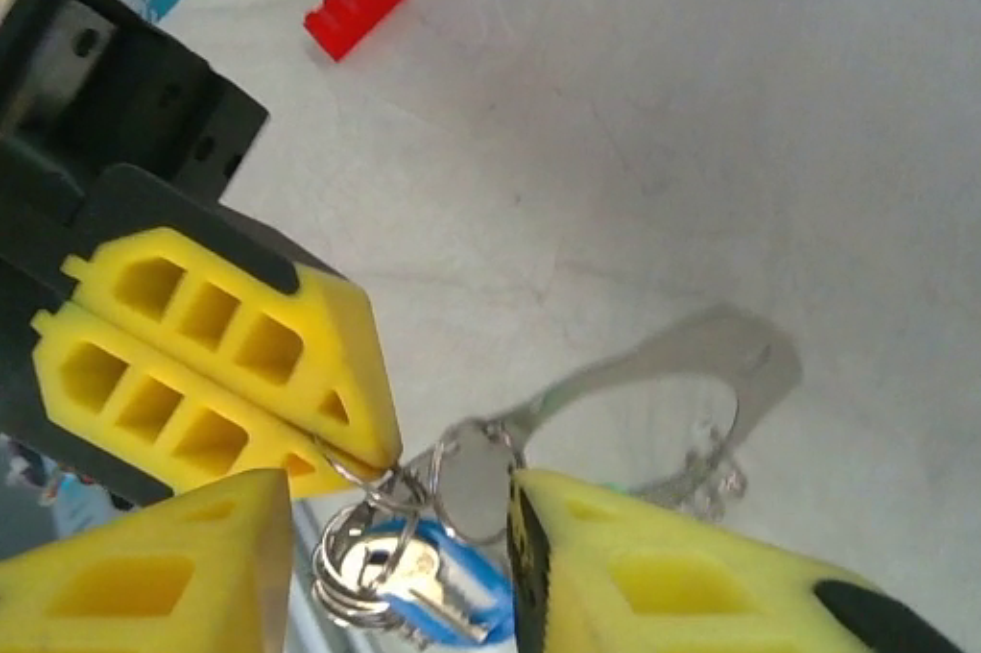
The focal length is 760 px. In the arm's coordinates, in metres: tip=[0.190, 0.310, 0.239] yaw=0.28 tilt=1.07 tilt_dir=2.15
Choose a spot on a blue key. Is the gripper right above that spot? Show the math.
Blue key: at (442, 605)
Spot straight below the gripper: (699, 608)
Gap right in the picture ≈ -0.022 m
Gap up in the picture ≈ -0.006 m
Picture right, in the arm's axes = (cos(yaw), sin(yaw)) = (cos(0.28), sin(0.28)) = (0.961, 0.276)
Picture up, in the arm's axes = (-sin(yaw), cos(yaw)) = (-0.276, 0.961)
Move = gap right × picture right + gap up × picture up = -0.022 × (0.961, 0.276) + (-0.006) × (-0.276, 0.961) = (-0.019, -0.012) m
Goal = tip + move = (0.190, 0.310) + (-0.019, -0.012) = (0.171, 0.298) m
Distance to move = √((-0.019)² + (-0.012)²) = 0.022 m
Lined up (within 0.02 m)? 0.022 ≥ 0.02, so no
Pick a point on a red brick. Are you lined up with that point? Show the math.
Red brick: at (356, 10)
Spot straight below the gripper: (699, 608)
Gap right in the picture ≈ -0.133 m
Gap up in the picture ≈ 0.339 m
Picture right, in the arm's axes = (cos(yaw), sin(yaw)) = (cos(0.28), sin(0.28)) = (0.961, 0.276)
Picture up, in the arm's axes = (-sin(yaw), cos(yaw)) = (-0.276, 0.961)
Move = gap right × picture right + gap up × picture up = -0.133 × (0.961, 0.276) + 0.339 × (-0.276, 0.961) = (-0.221, 0.289) m
Goal = tip + move = (0.190, 0.310) + (-0.221, 0.289) = (-0.031, 0.599) m
Distance to move = √((-0.221)² + 0.289²) = 0.364 m
Lined up (within 0.02 m)? 0.364 ≥ 0.02, so no
